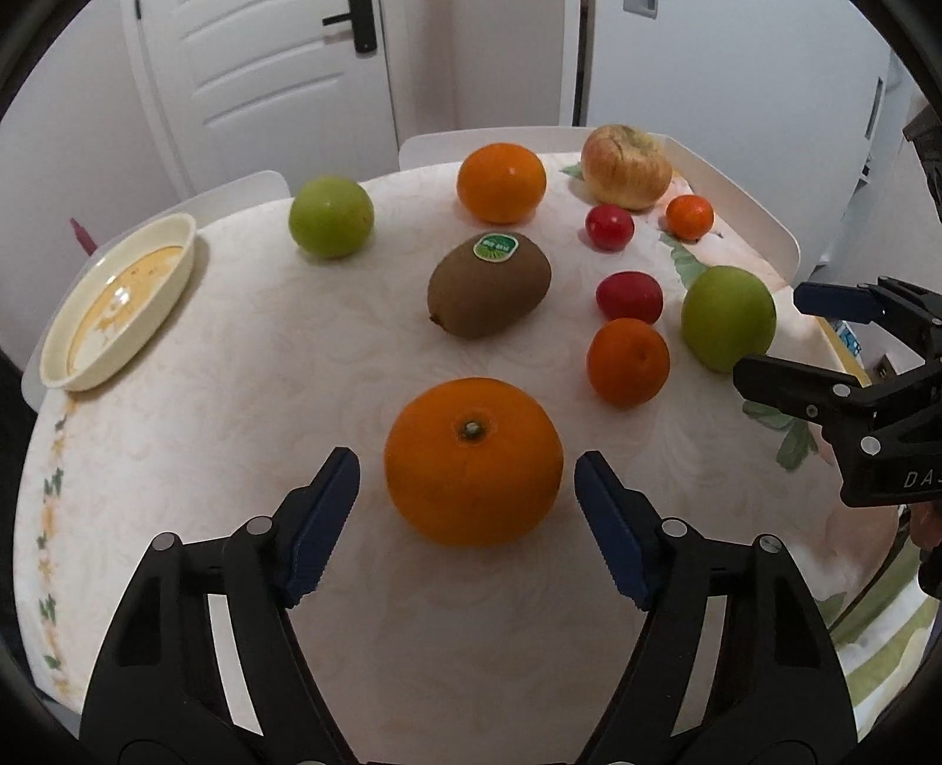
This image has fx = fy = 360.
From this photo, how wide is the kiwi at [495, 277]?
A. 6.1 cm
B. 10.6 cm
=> A.
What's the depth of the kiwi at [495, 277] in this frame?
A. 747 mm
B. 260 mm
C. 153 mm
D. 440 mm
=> C.
